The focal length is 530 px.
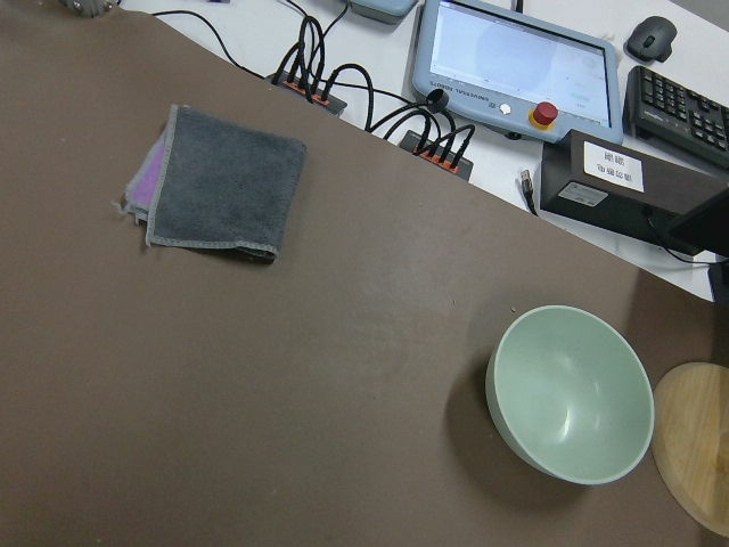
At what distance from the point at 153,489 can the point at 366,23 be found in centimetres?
63.9

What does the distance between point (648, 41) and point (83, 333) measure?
0.91 m

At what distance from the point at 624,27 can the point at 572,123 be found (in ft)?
1.07

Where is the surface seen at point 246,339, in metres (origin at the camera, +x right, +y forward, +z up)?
(-0.092, 0.408, -0.052)

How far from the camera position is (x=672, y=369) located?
48.6 cm

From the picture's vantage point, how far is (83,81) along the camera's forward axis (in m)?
0.47

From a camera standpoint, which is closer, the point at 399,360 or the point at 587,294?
the point at 399,360

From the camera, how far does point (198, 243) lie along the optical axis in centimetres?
42.4

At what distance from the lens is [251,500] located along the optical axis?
36.3cm

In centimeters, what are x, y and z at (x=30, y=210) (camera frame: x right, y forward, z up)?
(-26.1, 40.8, 4.8)

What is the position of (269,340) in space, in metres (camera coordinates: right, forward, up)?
(-0.075, 0.412, -0.054)

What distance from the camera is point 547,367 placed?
445 mm

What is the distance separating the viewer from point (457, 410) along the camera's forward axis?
0.42 metres

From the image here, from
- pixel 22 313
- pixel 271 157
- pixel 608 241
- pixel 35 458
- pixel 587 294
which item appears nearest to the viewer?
pixel 35 458

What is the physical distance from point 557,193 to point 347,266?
12.69 inches

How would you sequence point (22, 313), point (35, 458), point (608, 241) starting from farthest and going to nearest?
1. point (608, 241)
2. point (22, 313)
3. point (35, 458)

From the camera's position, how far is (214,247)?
1.393 ft

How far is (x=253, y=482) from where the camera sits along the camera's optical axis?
0.37 metres

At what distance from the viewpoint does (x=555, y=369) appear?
1.460 feet

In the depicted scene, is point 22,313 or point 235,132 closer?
point 22,313

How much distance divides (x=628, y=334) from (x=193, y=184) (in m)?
0.42

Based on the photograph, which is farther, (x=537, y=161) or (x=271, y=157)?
(x=537, y=161)

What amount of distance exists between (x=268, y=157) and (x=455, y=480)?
1.017 feet
